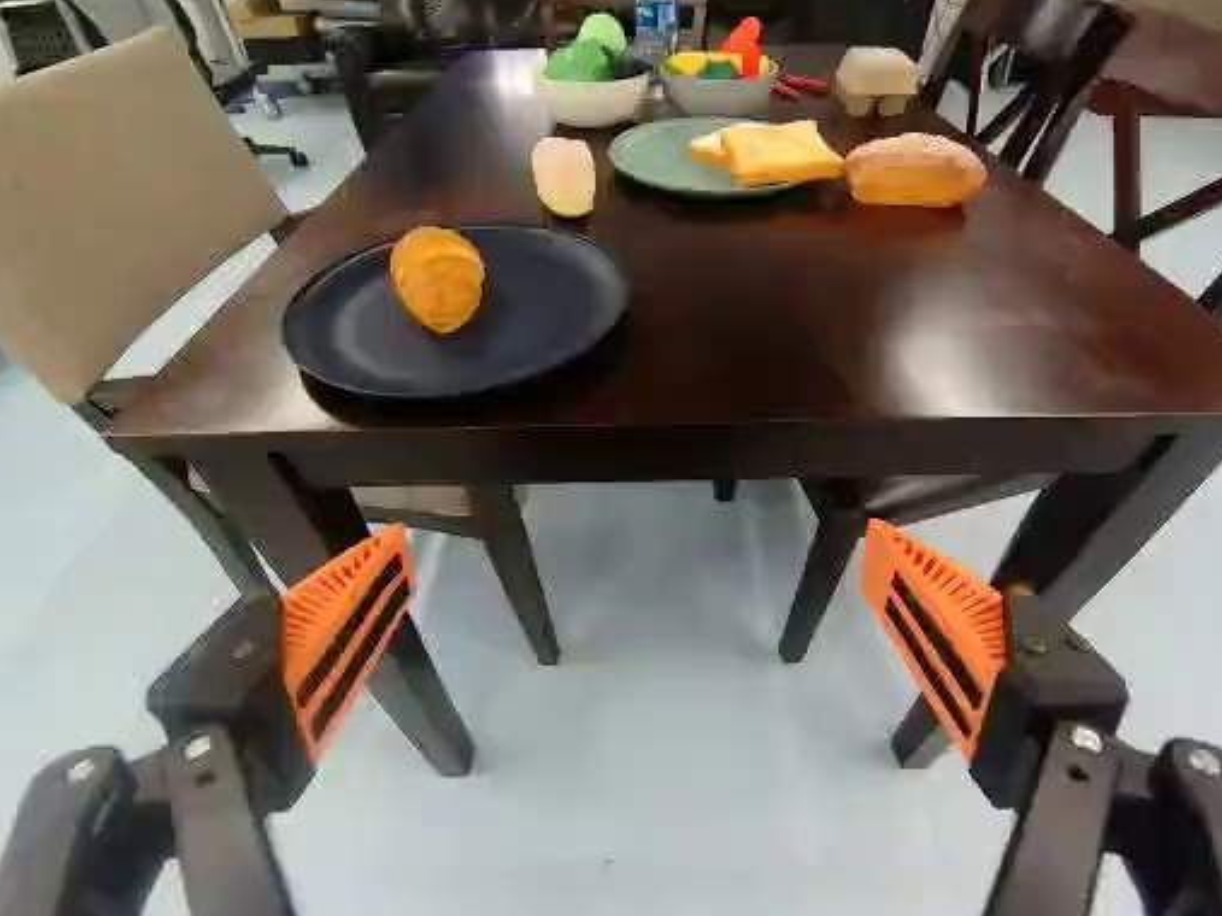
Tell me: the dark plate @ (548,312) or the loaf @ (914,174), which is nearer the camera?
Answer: Going with the dark plate.
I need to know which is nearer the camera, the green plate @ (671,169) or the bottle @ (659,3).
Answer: The nearer one is the green plate.
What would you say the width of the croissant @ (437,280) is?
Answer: Probably around 2.6 in.
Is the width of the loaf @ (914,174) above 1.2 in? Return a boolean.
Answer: True
